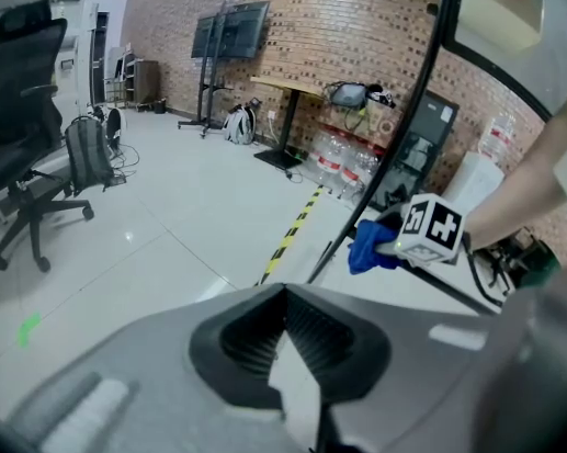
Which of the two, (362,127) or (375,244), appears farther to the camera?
(362,127)

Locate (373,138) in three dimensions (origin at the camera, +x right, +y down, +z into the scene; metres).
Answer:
(0.658, -0.616, 1.022)

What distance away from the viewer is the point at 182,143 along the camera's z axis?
54.13 inches

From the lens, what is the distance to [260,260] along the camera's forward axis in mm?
703

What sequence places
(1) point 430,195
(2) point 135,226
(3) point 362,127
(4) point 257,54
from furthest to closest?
(4) point 257,54 → (3) point 362,127 → (2) point 135,226 → (1) point 430,195

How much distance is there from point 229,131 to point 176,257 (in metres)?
1.521

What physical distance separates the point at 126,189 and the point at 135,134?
1248mm

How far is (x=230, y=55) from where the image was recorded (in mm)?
1180

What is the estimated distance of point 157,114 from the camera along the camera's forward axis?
2077mm

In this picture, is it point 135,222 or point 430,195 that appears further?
point 135,222

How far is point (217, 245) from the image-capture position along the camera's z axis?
0.698 metres

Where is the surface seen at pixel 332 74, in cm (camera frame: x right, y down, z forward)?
(47.3, -137.7, 112.8)

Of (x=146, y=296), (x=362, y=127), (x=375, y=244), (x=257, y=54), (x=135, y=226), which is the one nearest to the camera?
(x=375, y=244)

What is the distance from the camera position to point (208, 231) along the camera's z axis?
0.736 meters

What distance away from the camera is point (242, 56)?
1159 mm

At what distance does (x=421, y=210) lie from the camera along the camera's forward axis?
0.195 metres

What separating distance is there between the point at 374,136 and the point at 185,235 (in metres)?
1.329

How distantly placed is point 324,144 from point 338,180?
0.319m

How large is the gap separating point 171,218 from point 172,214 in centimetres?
3.3

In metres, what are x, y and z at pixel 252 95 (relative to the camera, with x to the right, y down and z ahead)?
(-0.348, -1.496, 1.555)

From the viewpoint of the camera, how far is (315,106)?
4.522 feet

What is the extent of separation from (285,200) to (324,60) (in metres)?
1.392

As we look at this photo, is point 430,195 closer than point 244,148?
Yes
